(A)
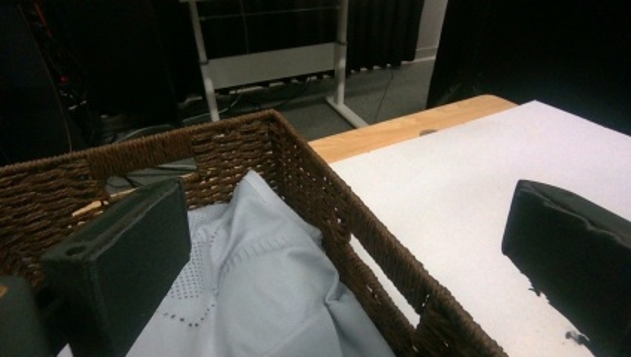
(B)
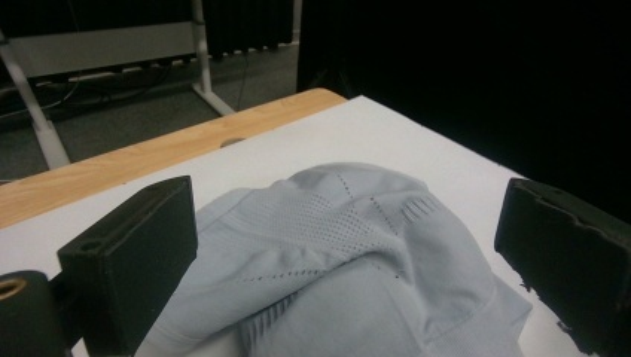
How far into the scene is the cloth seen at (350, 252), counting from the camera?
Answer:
roughly 20.7 centimetres
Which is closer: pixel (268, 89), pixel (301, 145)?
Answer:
pixel (301, 145)
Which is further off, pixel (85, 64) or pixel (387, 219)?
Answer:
pixel (85, 64)
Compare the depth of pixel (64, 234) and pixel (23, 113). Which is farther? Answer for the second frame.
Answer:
pixel (23, 113)
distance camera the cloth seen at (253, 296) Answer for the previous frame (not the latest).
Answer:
roughly 22.7 centimetres
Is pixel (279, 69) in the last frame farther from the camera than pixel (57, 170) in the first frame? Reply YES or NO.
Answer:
YES
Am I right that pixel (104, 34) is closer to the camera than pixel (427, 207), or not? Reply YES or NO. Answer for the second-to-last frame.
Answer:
NO
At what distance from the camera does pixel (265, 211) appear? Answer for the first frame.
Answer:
roughly 27.7 centimetres
